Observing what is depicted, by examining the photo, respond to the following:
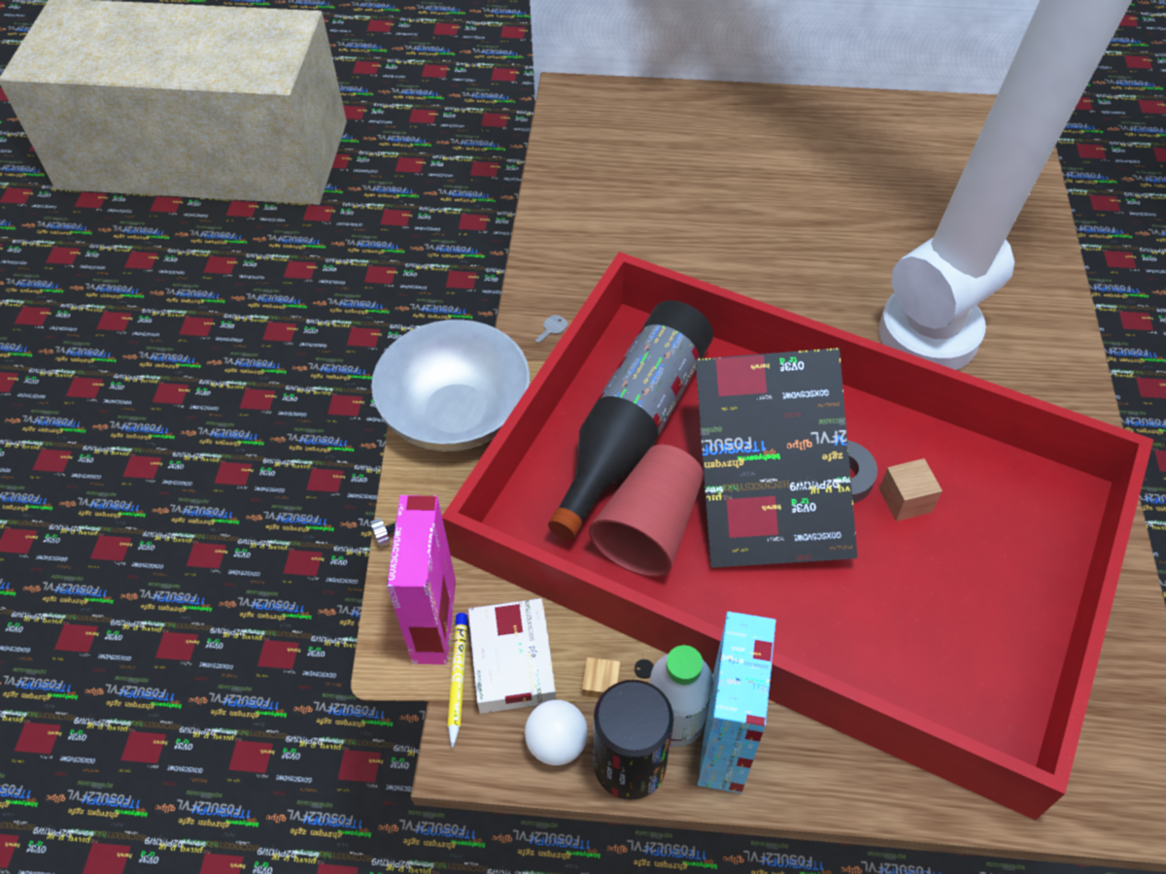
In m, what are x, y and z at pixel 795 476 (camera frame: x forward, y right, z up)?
(1.103, 0.213, -0.039)

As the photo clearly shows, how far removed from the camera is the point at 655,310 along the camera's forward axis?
1234mm

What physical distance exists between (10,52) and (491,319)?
156.0 centimetres

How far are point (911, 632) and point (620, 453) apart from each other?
1.101 ft

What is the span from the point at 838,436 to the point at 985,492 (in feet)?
0.625

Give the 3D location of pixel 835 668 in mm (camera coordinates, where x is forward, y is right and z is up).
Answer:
(1051, 241, -221)

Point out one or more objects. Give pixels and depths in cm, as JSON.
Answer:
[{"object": "bowl", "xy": [450, 384], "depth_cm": 125.2}, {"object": "can", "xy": [632, 738], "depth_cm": 89.3}]

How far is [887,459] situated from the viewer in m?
1.189

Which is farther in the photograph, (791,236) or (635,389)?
(791,236)

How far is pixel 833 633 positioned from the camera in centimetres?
107.2

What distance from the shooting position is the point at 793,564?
43.93 inches

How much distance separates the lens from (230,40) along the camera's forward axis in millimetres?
2323

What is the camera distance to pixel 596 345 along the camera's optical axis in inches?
50.61

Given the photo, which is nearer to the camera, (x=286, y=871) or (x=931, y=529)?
(x=931, y=529)

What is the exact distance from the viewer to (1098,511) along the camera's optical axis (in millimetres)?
1150

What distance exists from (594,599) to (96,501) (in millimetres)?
1326

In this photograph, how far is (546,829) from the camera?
5.484 feet

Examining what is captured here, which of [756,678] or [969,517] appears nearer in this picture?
[756,678]
